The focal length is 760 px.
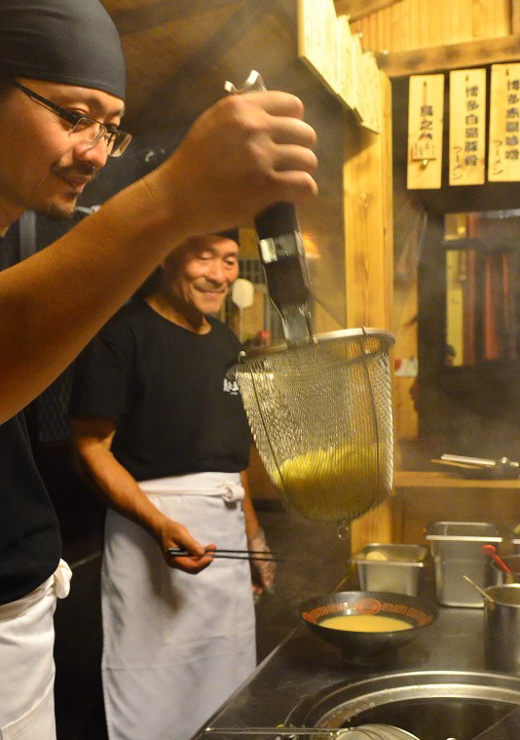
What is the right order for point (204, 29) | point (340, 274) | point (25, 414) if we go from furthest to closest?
point (340, 274), point (204, 29), point (25, 414)

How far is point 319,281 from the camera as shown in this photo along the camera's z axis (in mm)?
3226

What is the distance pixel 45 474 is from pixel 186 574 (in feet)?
2.17

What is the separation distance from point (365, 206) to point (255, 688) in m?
1.72

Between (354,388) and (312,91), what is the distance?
66.1 inches

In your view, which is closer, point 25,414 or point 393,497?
point 25,414

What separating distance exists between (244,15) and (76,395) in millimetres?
1034

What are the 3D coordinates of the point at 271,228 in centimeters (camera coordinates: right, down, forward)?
(1, -16, 86)

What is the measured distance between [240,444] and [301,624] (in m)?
0.78

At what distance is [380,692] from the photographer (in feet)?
4.53

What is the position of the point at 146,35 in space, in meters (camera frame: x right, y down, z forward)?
(-0.26, -0.75, 1.73)

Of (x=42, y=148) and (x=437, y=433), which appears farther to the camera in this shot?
(x=437, y=433)

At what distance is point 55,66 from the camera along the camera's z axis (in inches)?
45.1

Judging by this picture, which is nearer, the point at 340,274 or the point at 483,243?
the point at 340,274

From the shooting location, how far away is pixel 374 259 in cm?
266

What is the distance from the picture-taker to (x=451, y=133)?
2.64 m

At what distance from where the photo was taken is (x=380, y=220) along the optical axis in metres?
2.67

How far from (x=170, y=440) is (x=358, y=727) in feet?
4.12

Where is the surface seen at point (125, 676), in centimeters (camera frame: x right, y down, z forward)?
(-39, 88, 214)

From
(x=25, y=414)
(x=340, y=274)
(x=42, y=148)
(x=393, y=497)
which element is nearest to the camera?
(x=42, y=148)

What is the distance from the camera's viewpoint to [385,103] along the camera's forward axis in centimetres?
279

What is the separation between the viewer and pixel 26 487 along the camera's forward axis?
3.99 feet

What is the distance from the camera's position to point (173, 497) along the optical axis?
89.9 inches
